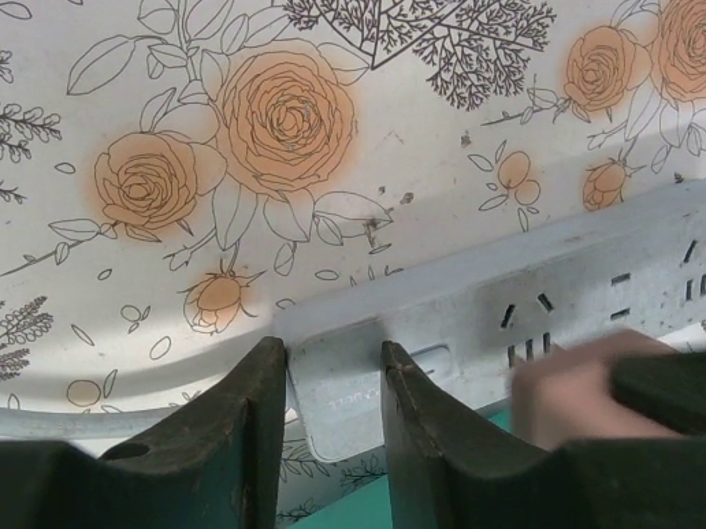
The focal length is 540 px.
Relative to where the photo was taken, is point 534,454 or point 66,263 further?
point 66,263

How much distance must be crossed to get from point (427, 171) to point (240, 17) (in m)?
0.071

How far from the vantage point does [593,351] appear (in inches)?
5.46

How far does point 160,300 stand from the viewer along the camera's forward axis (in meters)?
0.153

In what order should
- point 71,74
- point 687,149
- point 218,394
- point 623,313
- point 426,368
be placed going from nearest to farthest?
point 218,394 < point 71,74 < point 426,368 < point 623,313 < point 687,149

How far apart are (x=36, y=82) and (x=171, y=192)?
0.041 m

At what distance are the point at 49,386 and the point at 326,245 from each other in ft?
0.299

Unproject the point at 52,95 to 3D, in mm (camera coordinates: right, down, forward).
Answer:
(-74, -42, 129)

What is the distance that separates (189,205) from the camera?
0.148 m

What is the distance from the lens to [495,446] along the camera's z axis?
7.6cm

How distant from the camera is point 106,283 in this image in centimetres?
14.6

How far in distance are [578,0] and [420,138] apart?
0.066 metres

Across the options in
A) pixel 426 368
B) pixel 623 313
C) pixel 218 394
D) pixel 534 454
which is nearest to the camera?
pixel 534 454

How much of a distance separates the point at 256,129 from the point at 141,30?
0.122 ft

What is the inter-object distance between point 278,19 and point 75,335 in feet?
0.340

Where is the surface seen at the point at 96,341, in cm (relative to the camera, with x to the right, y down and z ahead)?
(-7.4, 2.2, 15.0)

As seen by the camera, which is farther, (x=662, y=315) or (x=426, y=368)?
(x=662, y=315)

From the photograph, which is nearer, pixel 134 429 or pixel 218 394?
pixel 218 394

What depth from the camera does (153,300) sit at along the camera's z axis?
0.500 ft

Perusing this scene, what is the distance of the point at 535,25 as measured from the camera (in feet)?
0.553

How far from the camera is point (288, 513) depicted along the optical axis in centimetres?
19.1

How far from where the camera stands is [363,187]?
0.165 m

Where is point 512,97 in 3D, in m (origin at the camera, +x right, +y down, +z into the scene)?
(0.050, -0.053, 0.173)
